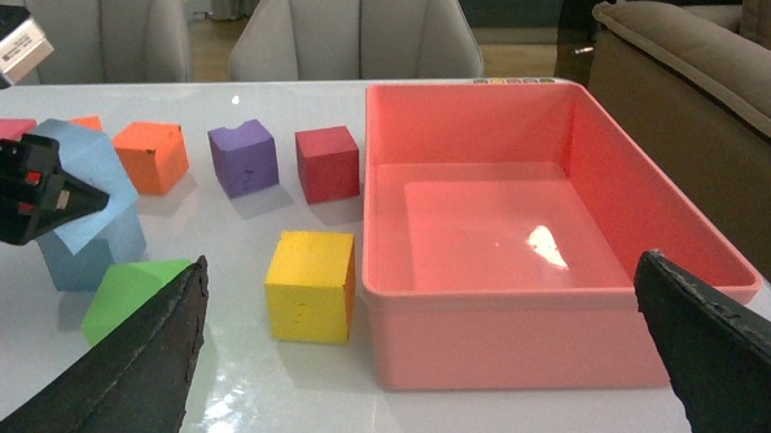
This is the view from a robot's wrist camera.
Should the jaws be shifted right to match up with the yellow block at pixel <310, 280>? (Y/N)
N
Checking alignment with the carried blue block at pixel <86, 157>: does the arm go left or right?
left
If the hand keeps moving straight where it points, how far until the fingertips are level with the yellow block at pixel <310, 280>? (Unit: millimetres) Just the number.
203
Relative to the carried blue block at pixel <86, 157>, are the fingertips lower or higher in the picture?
lower
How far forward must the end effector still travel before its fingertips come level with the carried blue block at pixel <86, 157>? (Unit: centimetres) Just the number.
25.4
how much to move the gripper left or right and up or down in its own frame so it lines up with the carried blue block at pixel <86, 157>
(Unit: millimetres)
left by 212 and down by 124
